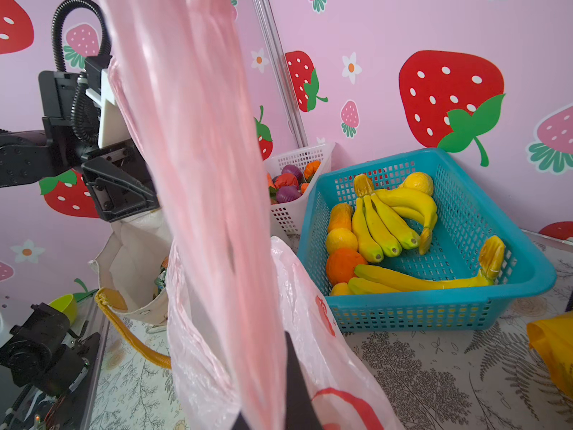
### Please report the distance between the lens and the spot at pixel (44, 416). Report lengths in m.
0.395 metres

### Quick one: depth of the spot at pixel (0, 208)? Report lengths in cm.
55.5 centimetres

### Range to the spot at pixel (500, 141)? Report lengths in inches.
15.7 inches

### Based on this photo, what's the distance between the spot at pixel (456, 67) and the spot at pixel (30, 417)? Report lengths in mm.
902 millimetres

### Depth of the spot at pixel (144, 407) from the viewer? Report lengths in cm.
37.1 centimetres

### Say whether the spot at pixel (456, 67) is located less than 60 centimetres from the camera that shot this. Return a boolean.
true

